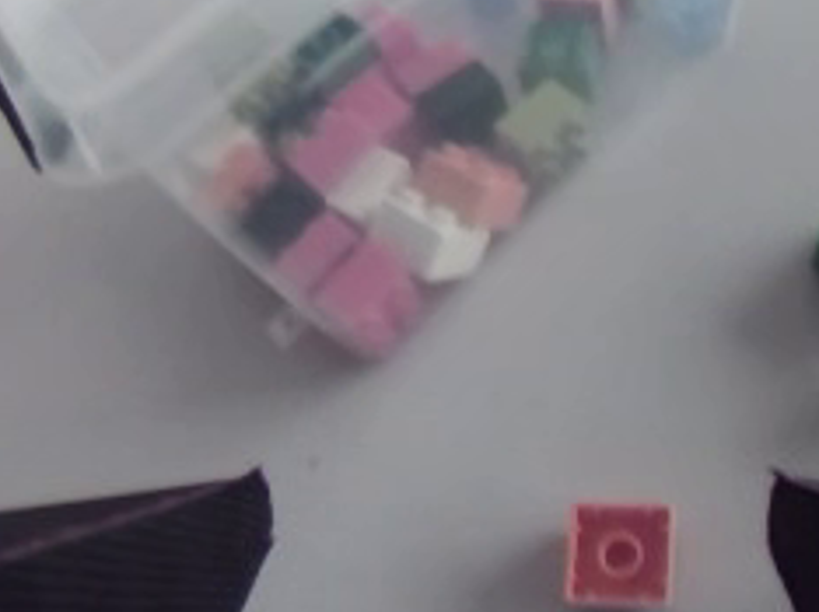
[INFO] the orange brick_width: 32 mm
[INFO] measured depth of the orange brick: 233 mm
